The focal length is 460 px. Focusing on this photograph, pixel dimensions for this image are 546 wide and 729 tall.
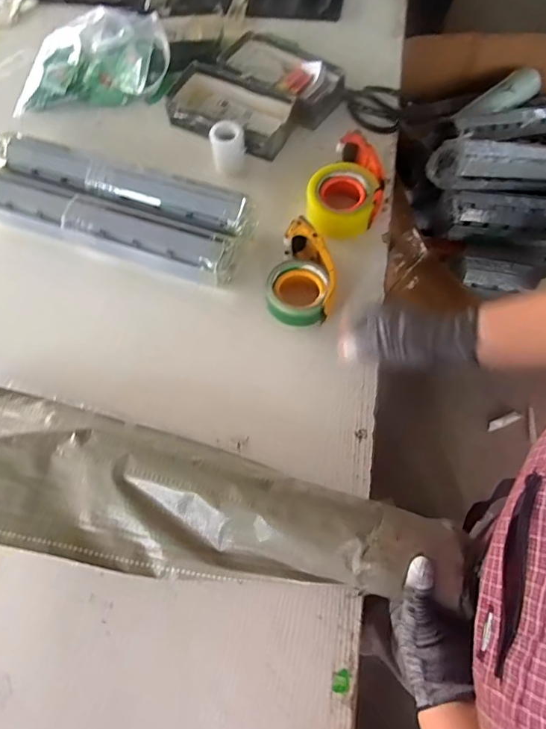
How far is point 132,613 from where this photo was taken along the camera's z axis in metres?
0.520

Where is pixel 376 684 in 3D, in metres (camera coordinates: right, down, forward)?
(0.245, 0.761, 1.106)

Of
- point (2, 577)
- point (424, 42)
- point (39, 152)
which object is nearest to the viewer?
point (2, 577)

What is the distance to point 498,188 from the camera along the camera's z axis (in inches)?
41.06

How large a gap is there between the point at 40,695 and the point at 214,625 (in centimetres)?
19.5

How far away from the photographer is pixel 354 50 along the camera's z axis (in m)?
0.934

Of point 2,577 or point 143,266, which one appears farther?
point 143,266

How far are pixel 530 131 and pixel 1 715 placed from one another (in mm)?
1671

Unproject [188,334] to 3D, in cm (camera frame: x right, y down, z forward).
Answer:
(-12.5, -4.3, 68.4)

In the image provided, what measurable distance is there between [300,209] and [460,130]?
0.642m

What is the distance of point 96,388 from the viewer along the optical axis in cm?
68.3

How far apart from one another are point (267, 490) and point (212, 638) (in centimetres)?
18.0

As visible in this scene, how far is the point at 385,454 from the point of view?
1.508 metres

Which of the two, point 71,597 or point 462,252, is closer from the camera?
point 71,597

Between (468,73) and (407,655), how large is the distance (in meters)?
1.640

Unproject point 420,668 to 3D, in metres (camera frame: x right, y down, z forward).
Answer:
(0.141, 0.291, 0.445)

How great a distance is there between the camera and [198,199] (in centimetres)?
68.6

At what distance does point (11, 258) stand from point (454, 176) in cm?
86.3

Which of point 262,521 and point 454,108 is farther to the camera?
point 454,108

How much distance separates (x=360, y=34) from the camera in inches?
36.60

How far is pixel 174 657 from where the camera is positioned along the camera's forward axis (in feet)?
1.665

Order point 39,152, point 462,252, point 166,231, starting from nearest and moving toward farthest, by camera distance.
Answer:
point 166,231 < point 39,152 < point 462,252

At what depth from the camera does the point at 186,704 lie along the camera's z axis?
1.608 feet
